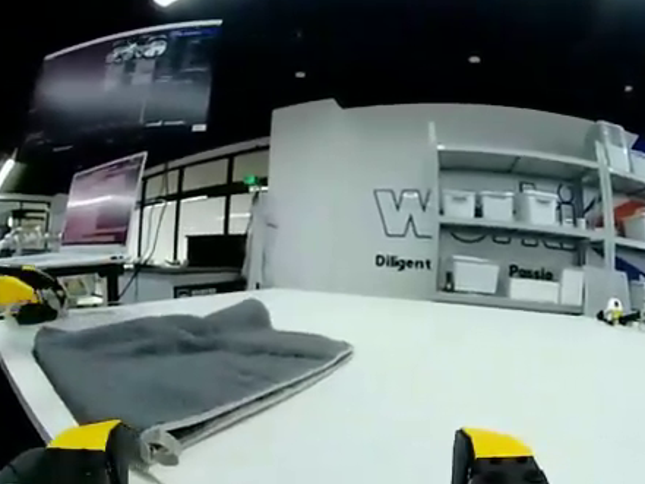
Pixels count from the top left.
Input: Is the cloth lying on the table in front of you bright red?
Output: No, the cloth on the table is grey.
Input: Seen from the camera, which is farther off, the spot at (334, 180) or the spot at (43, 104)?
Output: the spot at (334, 180)
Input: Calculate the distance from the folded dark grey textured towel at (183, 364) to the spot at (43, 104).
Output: 0.92 m
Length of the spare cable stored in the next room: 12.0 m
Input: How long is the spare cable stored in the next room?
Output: 12.0 m
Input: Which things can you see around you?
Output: I can see a grey cloth on a white table, black and yellow gripper tips, shelves holding white bins, screens, and a wall with lettering.
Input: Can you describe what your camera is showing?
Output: A folded grey cloth lies on a white table between black and yellow gripper parts, with screens on the left and shelves of white bins against a pale wall behind.
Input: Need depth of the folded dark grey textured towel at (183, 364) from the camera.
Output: 0.30 m
